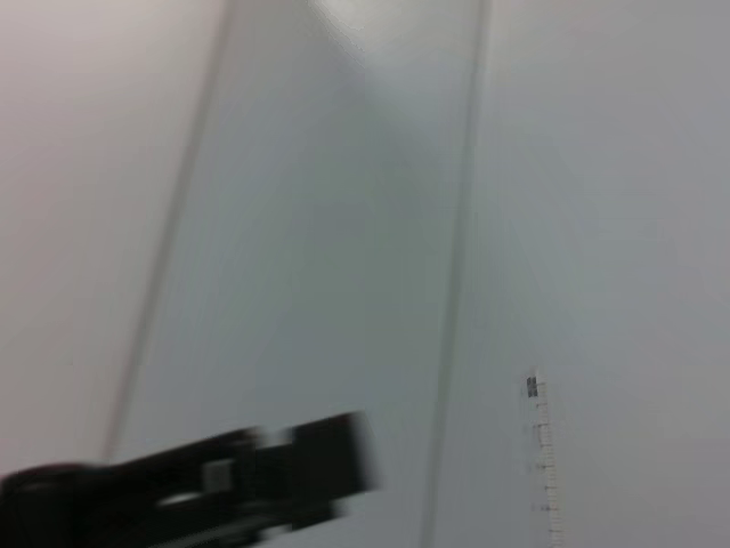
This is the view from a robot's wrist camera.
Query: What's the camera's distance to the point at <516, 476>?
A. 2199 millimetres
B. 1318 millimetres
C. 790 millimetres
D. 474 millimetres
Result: D. 474 millimetres
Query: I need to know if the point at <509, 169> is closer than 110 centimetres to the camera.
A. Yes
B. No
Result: A. Yes
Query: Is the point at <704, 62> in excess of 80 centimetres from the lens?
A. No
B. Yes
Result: A. No
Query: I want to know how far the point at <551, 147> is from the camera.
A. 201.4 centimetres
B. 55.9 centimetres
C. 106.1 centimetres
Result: B. 55.9 centimetres
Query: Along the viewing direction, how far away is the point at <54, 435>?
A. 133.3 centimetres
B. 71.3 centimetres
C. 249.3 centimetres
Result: B. 71.3 centimetres
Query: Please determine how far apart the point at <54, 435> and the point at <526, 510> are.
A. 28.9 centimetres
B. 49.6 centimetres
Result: B. 49.6 centimetres
